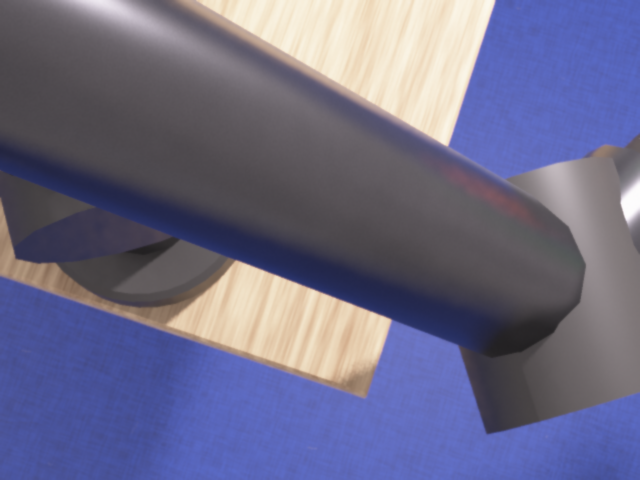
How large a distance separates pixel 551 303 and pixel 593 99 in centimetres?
113.8

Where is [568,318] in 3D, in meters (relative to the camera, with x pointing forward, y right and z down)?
(0.469, 0.105, 0.033)

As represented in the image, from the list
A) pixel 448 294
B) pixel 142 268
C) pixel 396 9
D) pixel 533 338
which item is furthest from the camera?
pixel 396 9

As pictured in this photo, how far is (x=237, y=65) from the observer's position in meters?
0.338

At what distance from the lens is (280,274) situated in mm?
394

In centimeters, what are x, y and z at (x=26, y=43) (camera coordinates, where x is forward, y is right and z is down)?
(28.6, -7.6, -5.1)

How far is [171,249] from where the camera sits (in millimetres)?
622

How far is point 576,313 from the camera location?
1.540ft

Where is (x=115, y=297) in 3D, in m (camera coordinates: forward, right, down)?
(0.620, -0.115, 0.032)

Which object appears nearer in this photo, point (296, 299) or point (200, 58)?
point (200, 58)

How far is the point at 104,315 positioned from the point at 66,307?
5.2cm

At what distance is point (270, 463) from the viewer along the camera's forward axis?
1441 millimetres

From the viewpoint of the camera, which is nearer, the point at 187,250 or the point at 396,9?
the point at 187,250

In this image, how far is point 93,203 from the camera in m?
0.340

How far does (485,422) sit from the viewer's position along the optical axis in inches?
19.84

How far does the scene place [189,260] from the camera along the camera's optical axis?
0.621 meters

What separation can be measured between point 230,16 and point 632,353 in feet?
1.122

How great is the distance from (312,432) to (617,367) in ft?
3.323

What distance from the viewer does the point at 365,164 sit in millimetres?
375

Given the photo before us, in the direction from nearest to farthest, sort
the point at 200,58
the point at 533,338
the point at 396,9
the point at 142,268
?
the point at 200,58 < the point at 533,338 < the point at 142,268 < the point at 396,9

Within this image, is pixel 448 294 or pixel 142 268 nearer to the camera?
pixel 448 294

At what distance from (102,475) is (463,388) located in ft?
1.593

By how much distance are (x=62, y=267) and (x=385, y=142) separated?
0.293 metres
